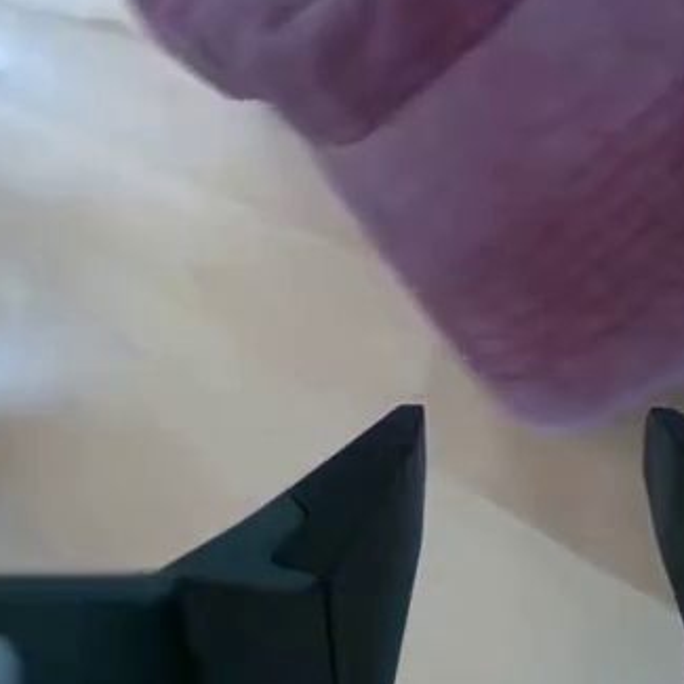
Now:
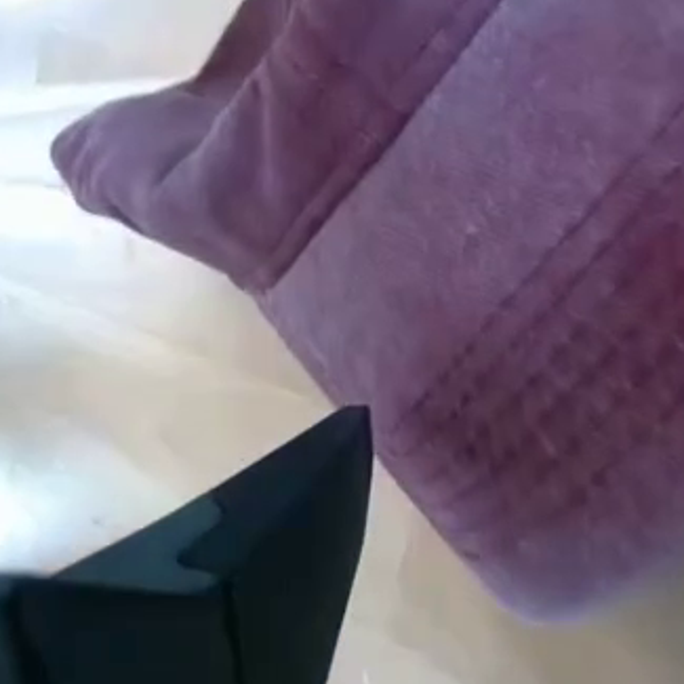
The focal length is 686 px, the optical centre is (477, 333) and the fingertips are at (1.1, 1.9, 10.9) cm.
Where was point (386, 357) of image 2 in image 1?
[462, 208]
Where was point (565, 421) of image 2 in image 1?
[612, 268]
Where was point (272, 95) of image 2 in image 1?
out of view
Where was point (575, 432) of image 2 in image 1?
[620, 277]
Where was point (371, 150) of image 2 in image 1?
[475, 31]
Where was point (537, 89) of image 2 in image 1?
out of view
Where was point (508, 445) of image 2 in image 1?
[561, 285]
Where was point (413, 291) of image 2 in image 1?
[495, 154]
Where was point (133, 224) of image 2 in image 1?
[225, 62]
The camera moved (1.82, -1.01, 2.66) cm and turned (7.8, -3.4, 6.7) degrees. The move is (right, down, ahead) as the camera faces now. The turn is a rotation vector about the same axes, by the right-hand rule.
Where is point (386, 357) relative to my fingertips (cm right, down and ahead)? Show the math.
Match in image 1: (462, 208)
Lens distortion: small
Without the rotation = (462, 208) rotated by (-7.8, 3.4, -6.7) degrees = (494, 303)
Shift in x = 494 - 386 = 108 px
Pixels from centre = 494 - 477 = 17 px
Depth = (focal length * move right - pixels from centre * move ahead) / shift = (686 * 1.82 - 17 * 2.66) / 108 = (1248.52 - 45.22) / 108 = 1203.3 / 108 = 11.1 cm
Right of the camera = (x - centre x) * depth / focal length = (386 - 477) * 11.1 / 686 = -1.5 cm
Down from the camera = (y - centre y) * depth / focal length = (357 - 333) * 11.1 / 686 = 0.4 cm
Offset = (right, down, depth) - fingertips = (-1.5, 0.4, 11.1) - (1.1, 1.9, 10.9) = (-2.6, -1.5, 0.2) cm
Would closing now pinch that exact spot? maybe
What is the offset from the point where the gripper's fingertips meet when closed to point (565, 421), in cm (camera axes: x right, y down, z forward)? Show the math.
Match in image 1: (612, 268)
Lens distortion: small
Without the rotation = (612, 268) rotated by (-7.8, 3.4, -6.7) degrees = (651, 343)
Shift in x = 651 - 565 = 86 px
Pixels from centre = 651 - 477 = 174 px
Depth = (focal length * move right - pixels from centre * move ahead) / shift = (686 * 1.82 - 174 * 2.66) / 86 = (1248.52 - 462.84) / 86 = 785.68 / 86 = 9.1 cm
Right of the camera = (x - centre x) * depth / focal length = (565 - 477) * 9.1 / 686 = 1.2 cm
Down from the camera = (y - centre y) * depth / focal length = (421 - 333) * 9.1 / 686 = 1.2 cm
Offset = (right, down, depth) - fingertips = (1.2, 1.2, 9.1) - (1.1, 1.9, 10.9) = (0.1, -0.7, -1.8) cm
Would closing now pinch that exact spot? maybe
